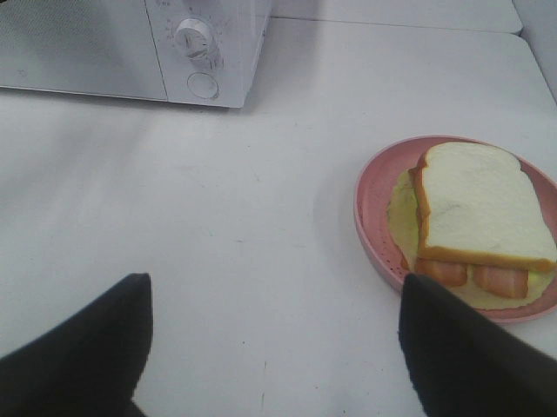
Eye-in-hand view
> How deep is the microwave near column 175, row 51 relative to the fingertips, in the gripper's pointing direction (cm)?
About 39.6 centimetres.
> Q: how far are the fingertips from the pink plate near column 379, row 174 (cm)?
About 35.4 centimetres.
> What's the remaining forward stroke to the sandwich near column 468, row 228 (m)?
About 0.233 metres.
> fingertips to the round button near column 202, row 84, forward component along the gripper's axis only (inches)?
About 16.2 inches.
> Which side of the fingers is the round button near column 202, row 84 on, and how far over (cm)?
Left 7.9 centimetres.
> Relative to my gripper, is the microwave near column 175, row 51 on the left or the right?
Left.
